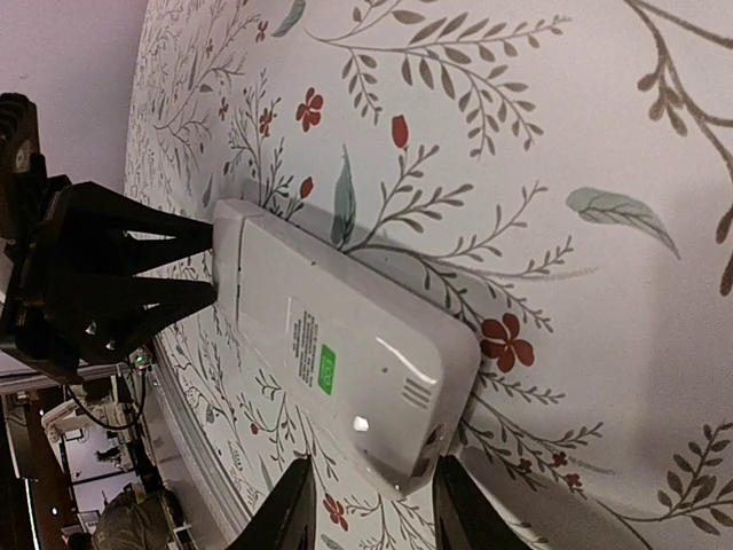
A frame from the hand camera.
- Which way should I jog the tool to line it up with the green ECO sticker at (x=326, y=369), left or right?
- Left
